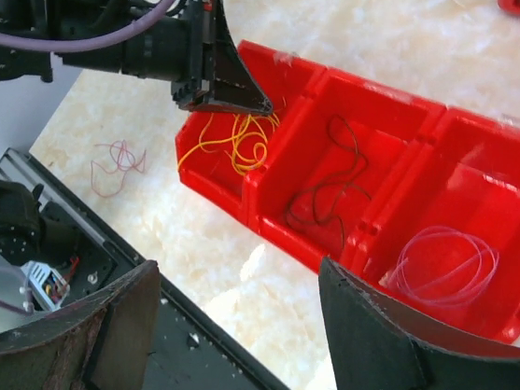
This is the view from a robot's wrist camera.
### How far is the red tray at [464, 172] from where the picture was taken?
35 cm.

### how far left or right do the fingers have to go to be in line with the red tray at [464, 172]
Right 21 cm.

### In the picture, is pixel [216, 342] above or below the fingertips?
Below.

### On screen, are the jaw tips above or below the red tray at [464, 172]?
Below.

